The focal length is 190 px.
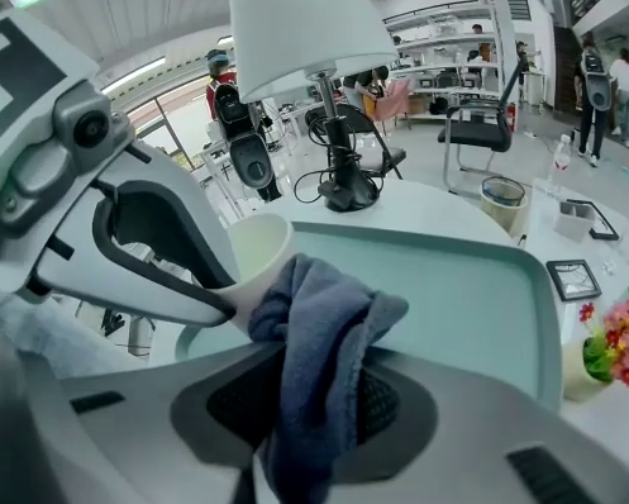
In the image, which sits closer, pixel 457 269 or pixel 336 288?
pixel 336 288

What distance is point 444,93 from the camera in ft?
6.992

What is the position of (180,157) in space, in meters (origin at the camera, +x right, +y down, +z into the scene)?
(-2.911, -2.052, 3.346)

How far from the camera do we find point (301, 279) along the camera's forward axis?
4.45 inches

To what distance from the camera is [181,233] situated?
0.095 meters

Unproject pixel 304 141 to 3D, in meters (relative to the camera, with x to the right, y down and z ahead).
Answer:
(-0.164, -1.975, 3.108)

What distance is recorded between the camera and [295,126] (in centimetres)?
274.2

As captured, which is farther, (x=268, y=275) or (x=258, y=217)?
(x=258, y=217)

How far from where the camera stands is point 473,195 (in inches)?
43.86

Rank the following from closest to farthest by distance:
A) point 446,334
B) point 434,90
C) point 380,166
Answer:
point 446,334 → point 380,166 → point 434,90

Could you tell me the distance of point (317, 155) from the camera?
8.889ft

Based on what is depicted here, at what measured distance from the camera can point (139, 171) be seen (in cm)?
7.3

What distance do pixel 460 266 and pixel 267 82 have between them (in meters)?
0.262

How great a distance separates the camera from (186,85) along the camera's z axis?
2785 mm

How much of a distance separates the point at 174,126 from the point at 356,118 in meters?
4.436

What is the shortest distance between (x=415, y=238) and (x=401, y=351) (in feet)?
0.400

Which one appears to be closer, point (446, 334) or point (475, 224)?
point (446, 334)

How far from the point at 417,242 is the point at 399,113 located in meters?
3.415

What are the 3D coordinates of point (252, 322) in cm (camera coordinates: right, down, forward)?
(-3.9, 4.5, 11.3)

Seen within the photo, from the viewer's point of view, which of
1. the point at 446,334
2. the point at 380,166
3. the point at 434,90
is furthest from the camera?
the point at 434,90

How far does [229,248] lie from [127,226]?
71mm

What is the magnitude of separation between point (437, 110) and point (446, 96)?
279mm

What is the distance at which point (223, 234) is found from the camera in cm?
10.8
